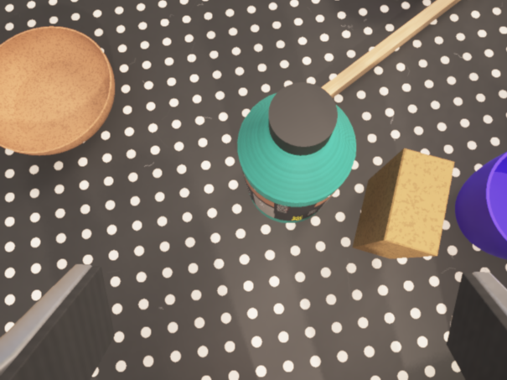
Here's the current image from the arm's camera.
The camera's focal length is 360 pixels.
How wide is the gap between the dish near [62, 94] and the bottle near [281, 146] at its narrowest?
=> 11.4 centimetres
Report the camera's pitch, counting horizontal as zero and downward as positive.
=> 78°
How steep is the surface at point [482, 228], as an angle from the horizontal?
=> 88°
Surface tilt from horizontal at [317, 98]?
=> 0°
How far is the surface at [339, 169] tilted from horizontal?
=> 54°
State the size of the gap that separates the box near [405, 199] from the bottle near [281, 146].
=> 2.7 centimetres
